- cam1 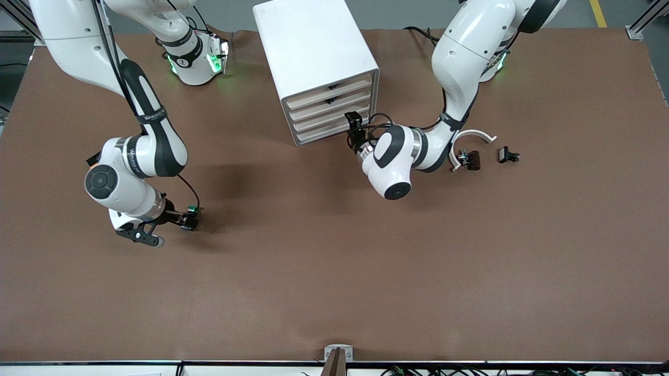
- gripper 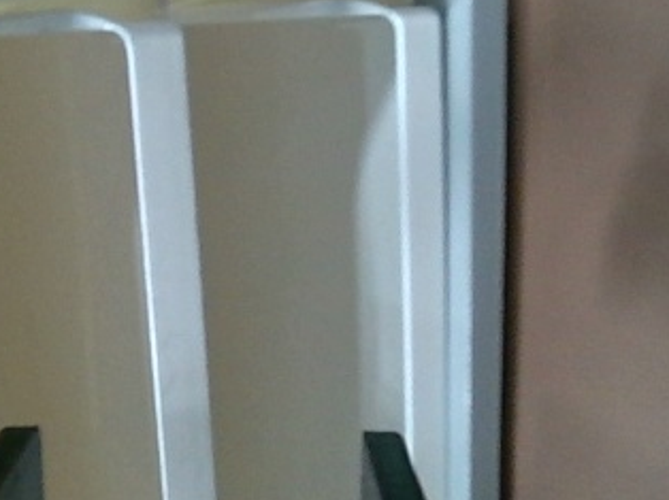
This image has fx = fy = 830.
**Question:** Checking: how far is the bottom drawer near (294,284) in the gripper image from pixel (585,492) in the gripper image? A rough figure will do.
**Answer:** 4 inches

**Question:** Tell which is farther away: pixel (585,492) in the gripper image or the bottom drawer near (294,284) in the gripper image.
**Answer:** the bottom drawer near (294,284) in the gripper image

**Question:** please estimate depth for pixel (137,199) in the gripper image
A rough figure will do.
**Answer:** 7 inches

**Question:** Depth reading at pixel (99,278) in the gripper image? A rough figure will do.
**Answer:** 8 inches

